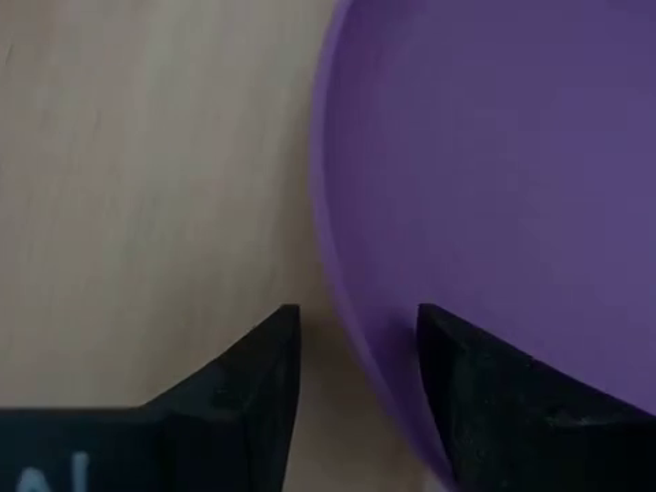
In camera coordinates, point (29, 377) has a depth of 4.0 inches.
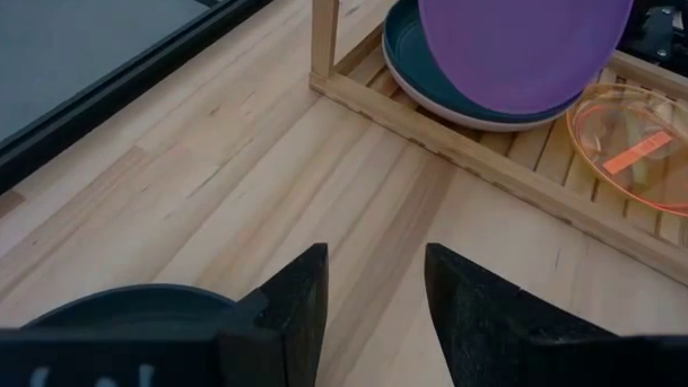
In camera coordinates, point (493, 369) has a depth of 2.6 inches.
